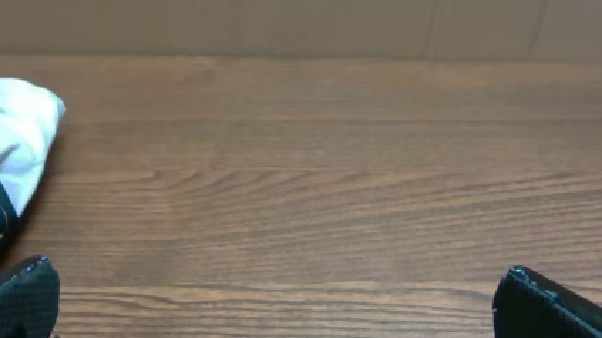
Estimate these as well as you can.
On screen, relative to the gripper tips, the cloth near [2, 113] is higher.
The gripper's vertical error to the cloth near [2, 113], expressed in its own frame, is 8.1 cm down.
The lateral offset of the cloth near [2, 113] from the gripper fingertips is 21.7 cm to the left.
